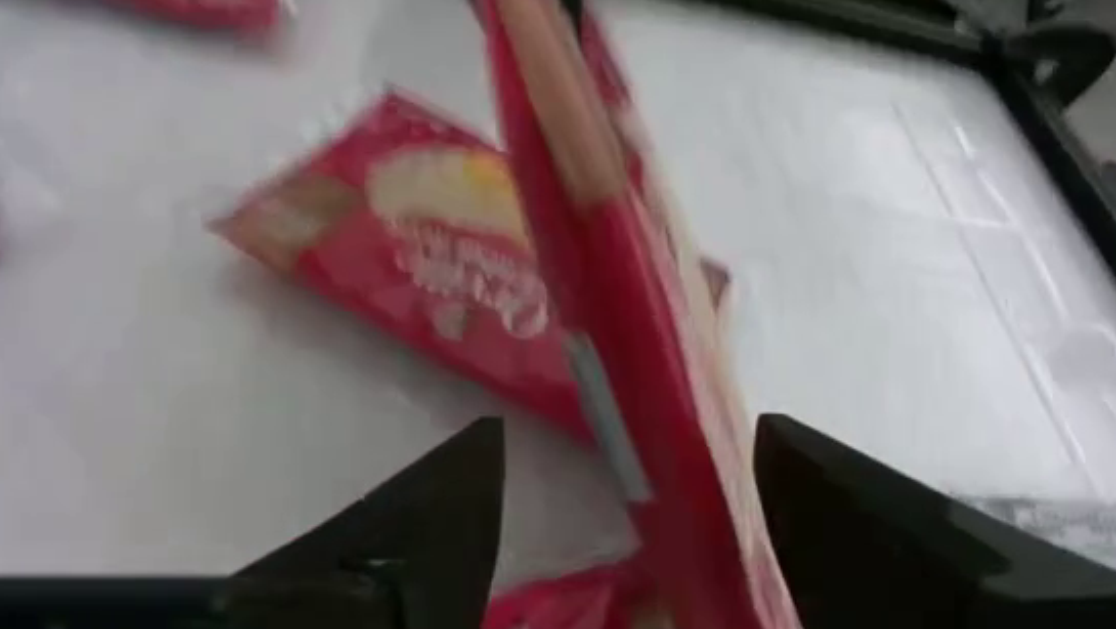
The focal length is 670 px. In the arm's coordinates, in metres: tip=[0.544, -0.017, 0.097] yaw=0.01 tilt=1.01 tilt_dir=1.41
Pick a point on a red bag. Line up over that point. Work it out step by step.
Red bag: at (617, 255)
Going straight down, the gripper lands at: (627, 442)
Offset right in the picture: about -0.012 m
Offset up in the picture: about 0.011 m
Picture right, in the arm's axes = (cos(yaw), sin(yaw)) = (cos(0.01), sin(0.01)) = (1.000, 0.010)
Picture up, in the arm's axes = (-sin(yaw), cos(yaw)) = (-0.010, 1.000)
Move = offset right * picture right + offset up * picture up = -0.012 * (1.000, 0.010) + 0.011 * (-0.010, 1.000) = (-0.012, 0.011) m
New position = tip + move = (0.544, -0.017) + (-0.012, 0.011) = (0.532, -0.006) m
Length of the move = sqrt((-0.012)^2 + 0.011^2) = 0.016 m
Lined up before moving (within 0.02 m)? 0.016 < 0.02, so yes
